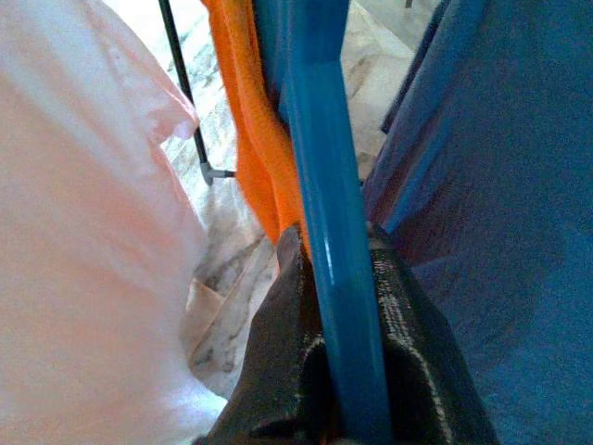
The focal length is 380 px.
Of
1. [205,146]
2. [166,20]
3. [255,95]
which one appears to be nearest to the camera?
[255,95]

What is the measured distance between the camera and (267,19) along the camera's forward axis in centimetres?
8.2

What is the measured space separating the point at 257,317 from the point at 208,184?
0.80m

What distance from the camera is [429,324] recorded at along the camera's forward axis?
0.06 metres

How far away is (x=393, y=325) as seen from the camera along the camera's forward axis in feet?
0.20

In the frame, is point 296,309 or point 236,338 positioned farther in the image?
point 236,338

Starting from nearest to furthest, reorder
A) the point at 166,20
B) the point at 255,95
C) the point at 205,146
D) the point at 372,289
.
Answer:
the point at 372,289 < the point at 255,95 < the point at 166,20 < the point at 205,146

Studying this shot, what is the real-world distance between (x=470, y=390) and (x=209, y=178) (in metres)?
0.82

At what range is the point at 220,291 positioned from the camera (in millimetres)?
760

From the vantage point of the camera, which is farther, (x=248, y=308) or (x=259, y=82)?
(x=248, y=308)

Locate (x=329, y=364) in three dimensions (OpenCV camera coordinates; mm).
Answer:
(5, 23, 60)

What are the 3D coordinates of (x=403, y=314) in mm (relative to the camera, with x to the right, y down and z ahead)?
(18, 16, 62)

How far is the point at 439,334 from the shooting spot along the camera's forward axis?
2.42 inches

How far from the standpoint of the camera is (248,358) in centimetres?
6.4

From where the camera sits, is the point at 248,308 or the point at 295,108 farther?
the point at 248,308

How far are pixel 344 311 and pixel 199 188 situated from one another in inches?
32.17

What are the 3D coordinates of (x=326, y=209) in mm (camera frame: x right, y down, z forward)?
(5, -1, 58)

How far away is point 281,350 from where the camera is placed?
59 millimetres

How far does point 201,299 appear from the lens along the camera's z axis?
76.1 cm

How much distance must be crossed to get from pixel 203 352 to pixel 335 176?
2.399ft

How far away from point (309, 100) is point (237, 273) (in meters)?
0.73

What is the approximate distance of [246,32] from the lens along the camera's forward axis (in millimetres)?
87

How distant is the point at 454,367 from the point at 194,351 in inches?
28.78
